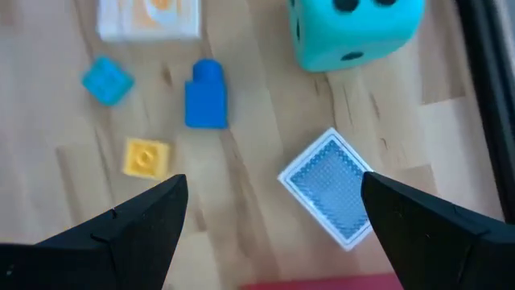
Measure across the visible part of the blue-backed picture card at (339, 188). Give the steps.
Actual span ≈ 6.5 cm
Edge pixels: (312, 215), (366, 163)
Span in the image = √((366 - 312)² + (215 - 163)²) = 75 px
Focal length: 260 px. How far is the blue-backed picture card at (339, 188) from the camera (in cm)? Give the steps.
Distance = focal length · actual span / span in the image = 260 · 6.5 / 75 = 22.5 cm
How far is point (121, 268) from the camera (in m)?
0.06
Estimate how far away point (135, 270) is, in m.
0.07
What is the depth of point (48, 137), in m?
0.26
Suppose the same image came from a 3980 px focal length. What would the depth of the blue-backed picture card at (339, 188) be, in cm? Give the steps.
Distance = focal length · actual span / span in the image = 3980 · 6.5 / 75 = 344.9 cm
